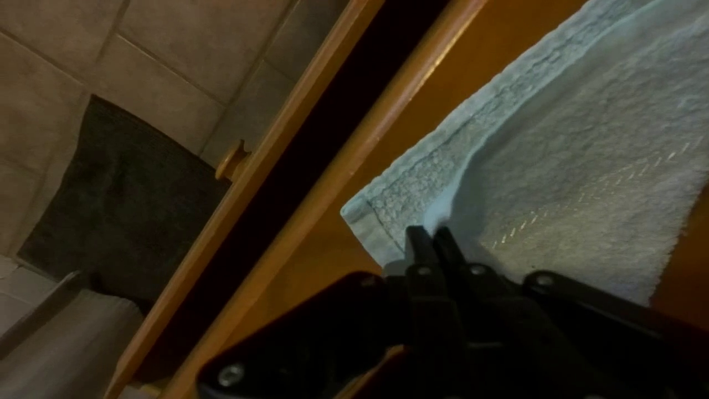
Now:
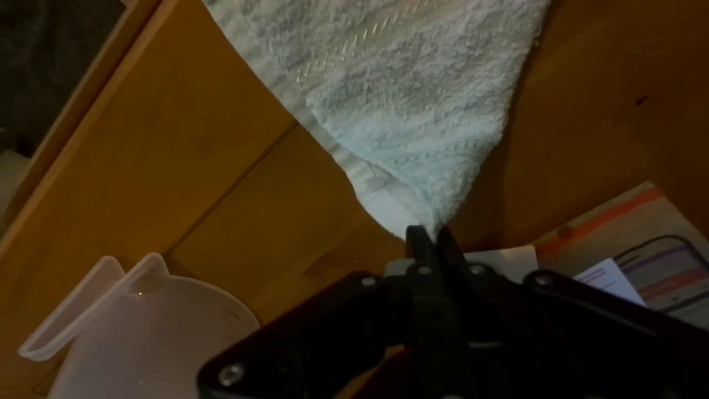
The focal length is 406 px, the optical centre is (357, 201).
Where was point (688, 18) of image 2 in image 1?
out of view
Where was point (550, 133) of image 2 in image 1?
[682, 297]
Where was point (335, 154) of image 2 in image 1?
hidden
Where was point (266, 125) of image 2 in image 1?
hidden
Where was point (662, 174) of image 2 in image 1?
out of view
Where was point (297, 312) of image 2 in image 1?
on the gripper
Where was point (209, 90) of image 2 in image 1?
hidden
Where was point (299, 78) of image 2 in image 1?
hidden
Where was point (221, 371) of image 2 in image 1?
on the gripper
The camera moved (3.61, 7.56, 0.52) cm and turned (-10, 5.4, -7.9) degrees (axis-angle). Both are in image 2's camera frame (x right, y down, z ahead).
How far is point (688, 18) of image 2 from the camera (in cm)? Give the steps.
Same point in image 1: out of view, so can't triangulate
Depth ~ 21.1 cm
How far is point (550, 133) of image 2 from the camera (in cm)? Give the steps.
Same point in image 1: (682, 297)
Lens distortion: small
With the camera's turn undone = (682, 297) rotated by (10, -5.4, 7.9) degrees = (605, 258)
Disparity in y = 258 - 133 = 125 px
Pixels from centre = 258 - 201 = 57 px
Depth = (focal length * move down - pixels from centre * move ahead) / disparity = (406 * 7.56 - 57 * 0.52) / 125 = (3069.36 - 29.64) / 125 = 3039.72 / 125 = 24.3 cm
